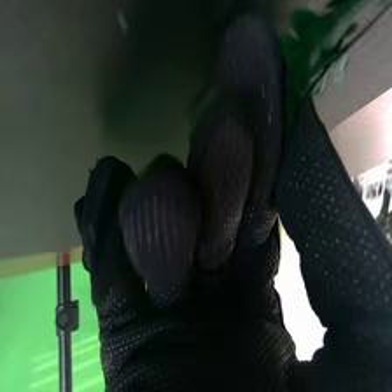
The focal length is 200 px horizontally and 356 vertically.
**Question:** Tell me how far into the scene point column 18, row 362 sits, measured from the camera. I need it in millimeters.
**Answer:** Roughly 899 mm from the viewpoint.

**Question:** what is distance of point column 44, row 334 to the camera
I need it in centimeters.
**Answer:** 95.8 cm from the camera.

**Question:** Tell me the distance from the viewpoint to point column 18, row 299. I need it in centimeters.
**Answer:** The depth is 92.8 cm.

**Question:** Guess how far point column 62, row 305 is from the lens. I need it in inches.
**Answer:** It's about 14.1 in away.

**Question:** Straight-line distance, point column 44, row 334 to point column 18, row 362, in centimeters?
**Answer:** It comes to 10.3 cm.

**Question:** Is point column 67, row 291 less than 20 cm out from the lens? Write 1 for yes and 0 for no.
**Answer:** 0

